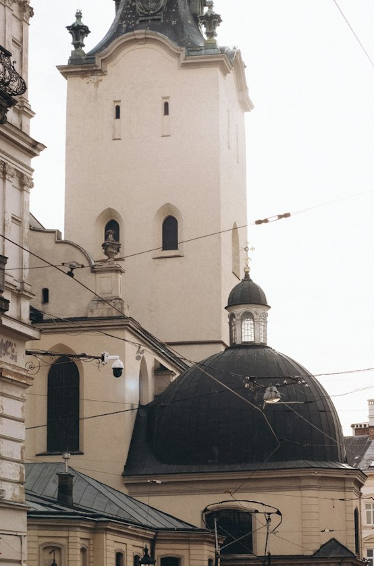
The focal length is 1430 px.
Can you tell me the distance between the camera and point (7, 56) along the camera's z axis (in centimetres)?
2362

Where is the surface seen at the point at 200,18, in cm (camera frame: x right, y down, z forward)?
(70, -1337, 7216)

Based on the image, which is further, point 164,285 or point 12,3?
point 164,285

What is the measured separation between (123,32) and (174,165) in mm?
7792

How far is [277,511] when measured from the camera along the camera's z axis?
52592mm

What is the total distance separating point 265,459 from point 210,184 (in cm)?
1585

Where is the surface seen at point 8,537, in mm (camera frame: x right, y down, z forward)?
(-3009, 4293, 24210)

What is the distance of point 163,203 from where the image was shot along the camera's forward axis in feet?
221

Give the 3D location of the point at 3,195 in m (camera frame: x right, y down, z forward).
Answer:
(-3.20, -1.53, 24.97)

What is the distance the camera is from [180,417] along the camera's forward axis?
57.7 metres

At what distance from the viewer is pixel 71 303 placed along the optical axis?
57002mm

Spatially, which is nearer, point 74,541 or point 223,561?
point 74,541

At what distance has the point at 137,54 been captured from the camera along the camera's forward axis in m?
69.5

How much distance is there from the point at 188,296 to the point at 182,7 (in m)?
15.2

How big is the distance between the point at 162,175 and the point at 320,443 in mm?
16826

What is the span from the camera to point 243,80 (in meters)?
72.6

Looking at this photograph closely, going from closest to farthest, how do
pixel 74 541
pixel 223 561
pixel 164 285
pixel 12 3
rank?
pixel 12 3, pixel 74 541, pixel 223 561, pixel 164 285

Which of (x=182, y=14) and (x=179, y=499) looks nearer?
(x=179, y=499)

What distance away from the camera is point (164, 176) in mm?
67658

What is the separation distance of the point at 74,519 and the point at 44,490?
4267 millimetres

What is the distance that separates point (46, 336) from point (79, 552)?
567 inches

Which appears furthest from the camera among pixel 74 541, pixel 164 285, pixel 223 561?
pixel 164 285

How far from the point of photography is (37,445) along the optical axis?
56830mm
